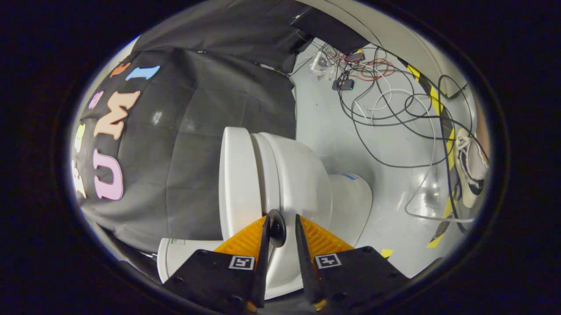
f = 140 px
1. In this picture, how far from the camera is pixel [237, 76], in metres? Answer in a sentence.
Relative to the camera, pixel [237, 76] sits at a depth of 0.743 m.
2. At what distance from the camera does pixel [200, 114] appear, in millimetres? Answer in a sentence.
The camera sees pixel [200, 114] at a depth of 646 mm.
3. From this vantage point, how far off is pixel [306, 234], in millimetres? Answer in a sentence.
Looking through the camera, pixel [306, 234] is about 105 mm away.
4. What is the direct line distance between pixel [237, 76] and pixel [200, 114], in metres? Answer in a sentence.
Taking depth into account, pixel [237, 76] and pixel [200, 114] are 0.395 m apart.
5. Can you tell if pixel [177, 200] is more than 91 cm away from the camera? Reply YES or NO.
NO.
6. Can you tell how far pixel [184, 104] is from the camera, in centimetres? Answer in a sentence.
Measured from the camera, pixel [184, 104] is 59.2 cm away.
